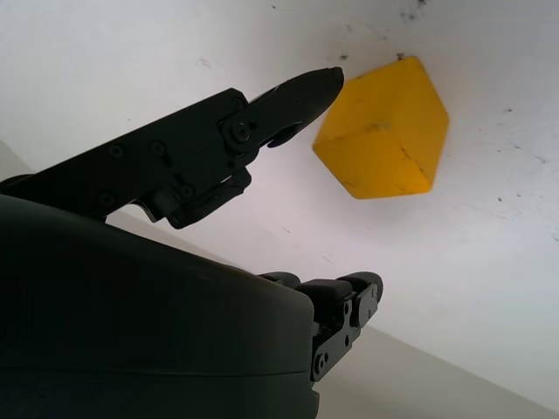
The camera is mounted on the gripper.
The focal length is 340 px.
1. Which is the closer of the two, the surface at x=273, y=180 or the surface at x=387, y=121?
the surface at x=387, y=121
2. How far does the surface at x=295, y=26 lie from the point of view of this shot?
18.5cm
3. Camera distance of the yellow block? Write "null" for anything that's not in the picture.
14.7cm
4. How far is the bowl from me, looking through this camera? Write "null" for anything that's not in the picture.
null
